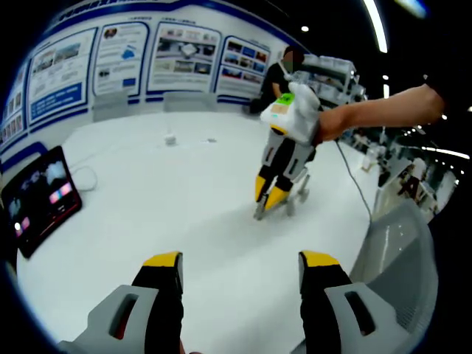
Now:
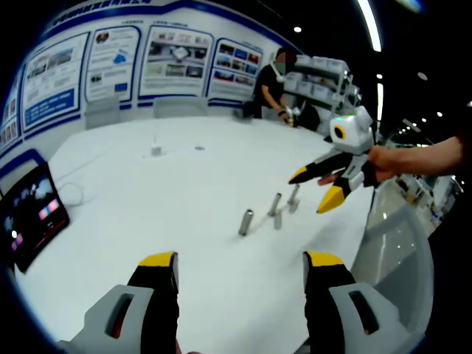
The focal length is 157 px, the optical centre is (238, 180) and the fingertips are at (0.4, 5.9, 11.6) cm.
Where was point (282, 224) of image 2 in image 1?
[294, 212]
